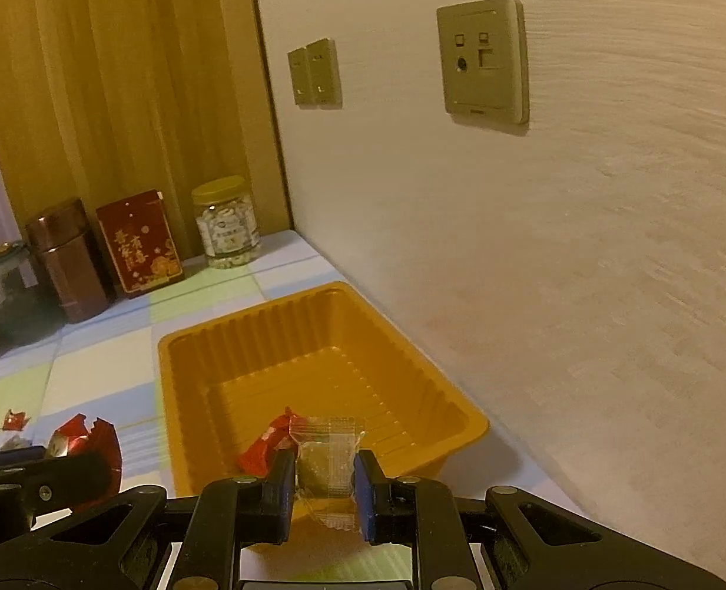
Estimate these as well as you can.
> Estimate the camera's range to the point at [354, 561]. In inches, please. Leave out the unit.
10.2
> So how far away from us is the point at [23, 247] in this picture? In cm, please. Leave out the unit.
56.3
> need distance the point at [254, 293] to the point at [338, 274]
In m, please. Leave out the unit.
0.127
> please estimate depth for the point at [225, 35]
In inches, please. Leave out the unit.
25.6
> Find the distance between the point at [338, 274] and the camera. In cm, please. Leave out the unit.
65.2
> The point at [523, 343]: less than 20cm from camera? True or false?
False
